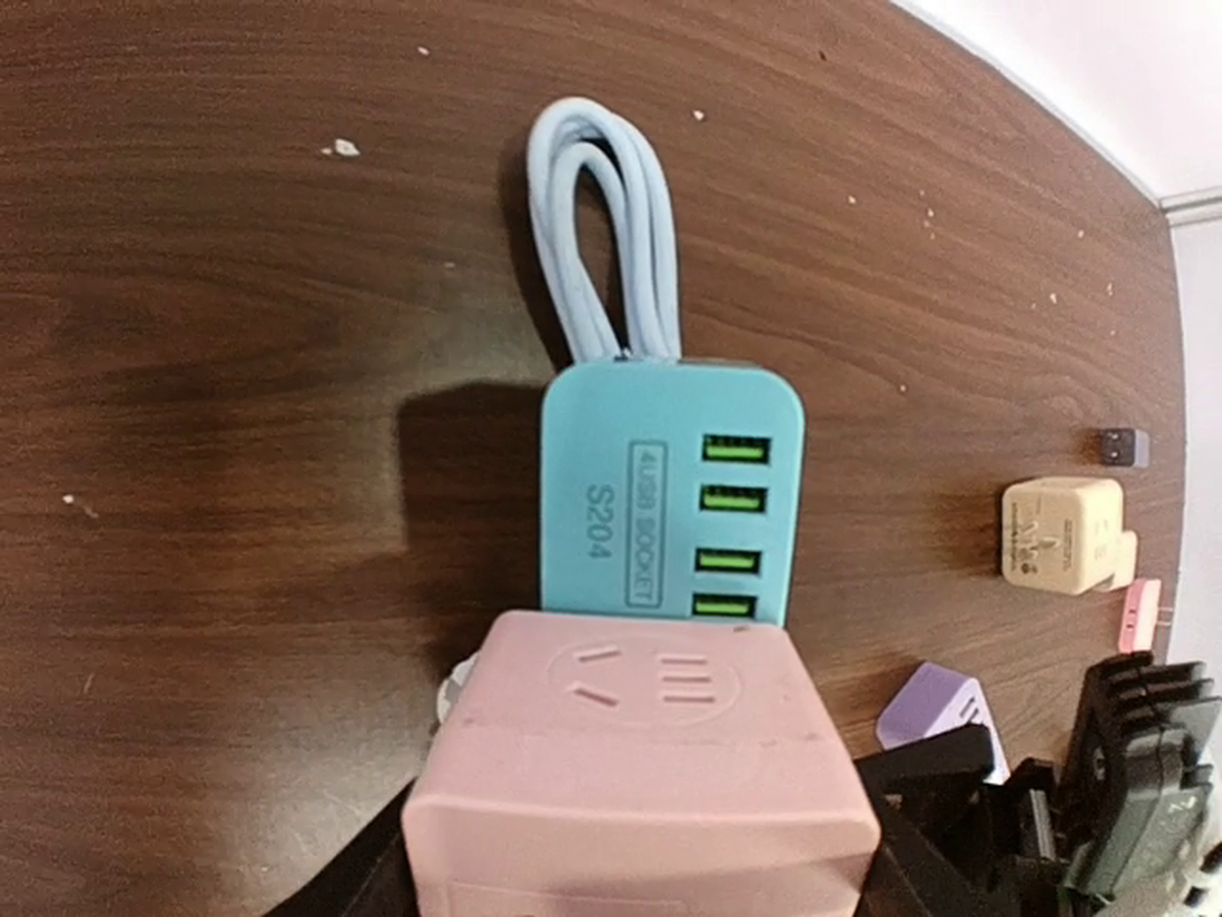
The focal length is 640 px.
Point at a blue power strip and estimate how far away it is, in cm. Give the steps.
Pixel: (673, 459)
Edge pixels: (543, 485), (797, 496)
Size in the image = sqrt((797 - 543)**2 + (496 - 485)**2) = 254 px
Actual size ~ 4.9 cm
Distance = focal length * actual size / size in the image = 640 * 4.9 / 254 = 12.3 cm
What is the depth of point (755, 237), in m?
0.245
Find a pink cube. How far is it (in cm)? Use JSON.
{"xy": [625, 768], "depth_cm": 7.6}
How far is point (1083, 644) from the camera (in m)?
0.390
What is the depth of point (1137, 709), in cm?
8.8
